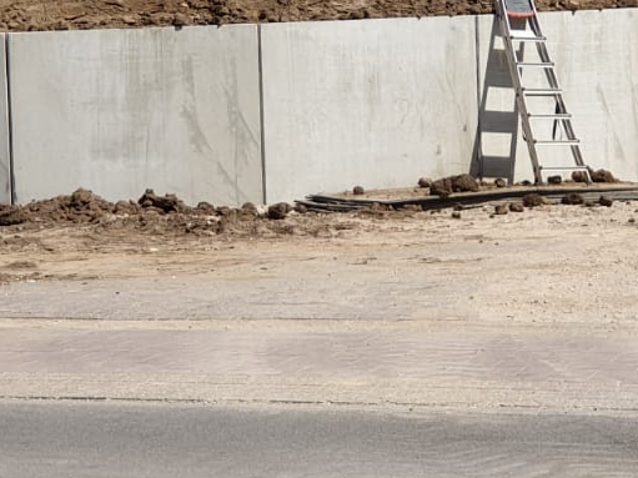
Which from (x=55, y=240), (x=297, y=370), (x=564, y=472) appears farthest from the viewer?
(x=55, y=240)

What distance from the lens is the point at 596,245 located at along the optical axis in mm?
14267

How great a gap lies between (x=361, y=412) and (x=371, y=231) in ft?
21.7

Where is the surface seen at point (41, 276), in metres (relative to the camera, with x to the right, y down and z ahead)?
(-2.01, 0.27, 13.80)

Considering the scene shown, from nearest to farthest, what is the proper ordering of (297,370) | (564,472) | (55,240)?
(564,472) → (297,370) → (55,240)

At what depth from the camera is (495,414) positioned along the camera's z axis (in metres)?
8.73

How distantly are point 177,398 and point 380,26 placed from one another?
25.3ft

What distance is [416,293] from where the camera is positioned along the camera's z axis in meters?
12.4

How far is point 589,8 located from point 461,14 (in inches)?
71.0

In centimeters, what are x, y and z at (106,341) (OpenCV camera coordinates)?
(-124, 59, 1107)

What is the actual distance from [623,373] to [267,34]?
7.22 m

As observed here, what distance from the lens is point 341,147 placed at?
16.5 metres

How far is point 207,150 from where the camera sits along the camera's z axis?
16.2 meters

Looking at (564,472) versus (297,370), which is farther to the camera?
(297,370)

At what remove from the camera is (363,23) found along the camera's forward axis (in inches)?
645

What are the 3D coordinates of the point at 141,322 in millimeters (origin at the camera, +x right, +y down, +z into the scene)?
(-1095, 515, 11724)

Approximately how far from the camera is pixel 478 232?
15.2 meters

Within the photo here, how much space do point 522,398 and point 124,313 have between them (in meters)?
3.77

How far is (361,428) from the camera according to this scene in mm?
8516

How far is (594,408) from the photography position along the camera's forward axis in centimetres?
877

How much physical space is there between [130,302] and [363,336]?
7.07 ft

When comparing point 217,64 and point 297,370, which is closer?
point 297,370
